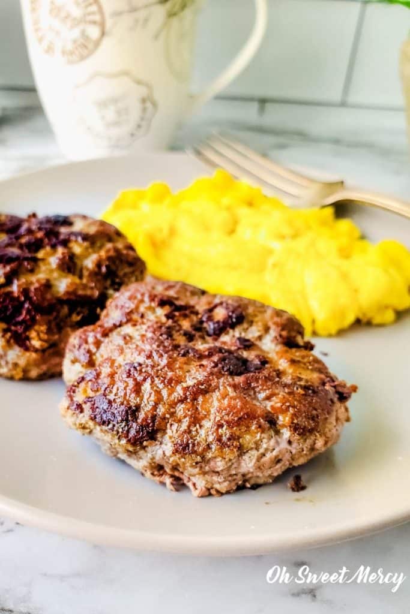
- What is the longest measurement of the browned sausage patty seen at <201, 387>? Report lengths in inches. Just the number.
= 3.1
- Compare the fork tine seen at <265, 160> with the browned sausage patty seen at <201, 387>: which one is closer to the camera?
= browned sausage patty
